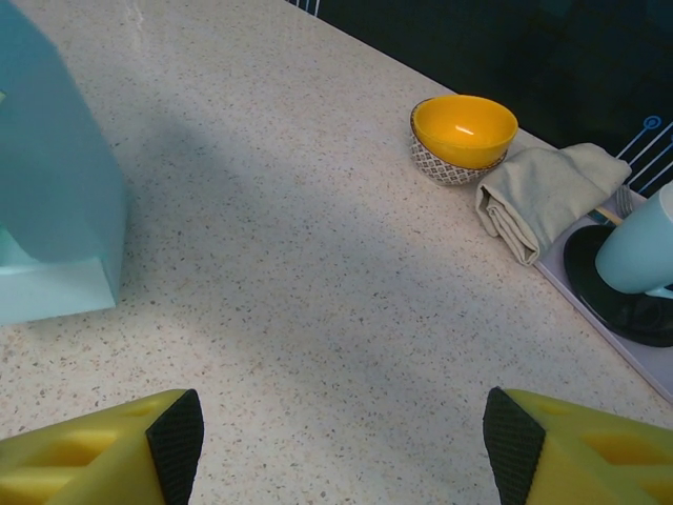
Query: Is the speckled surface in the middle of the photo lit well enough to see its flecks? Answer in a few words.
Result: Yes, it is well lit.
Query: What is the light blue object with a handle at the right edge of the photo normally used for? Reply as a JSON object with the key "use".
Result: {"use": "holding drinks"}
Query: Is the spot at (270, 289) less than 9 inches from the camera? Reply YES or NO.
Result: NO
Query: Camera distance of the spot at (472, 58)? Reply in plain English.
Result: 22.8 inches.
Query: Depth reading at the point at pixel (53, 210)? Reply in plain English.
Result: 9.2 inches.
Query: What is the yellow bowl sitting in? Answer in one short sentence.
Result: The yellow bowl is sitting in another bowl with a patterned outside.
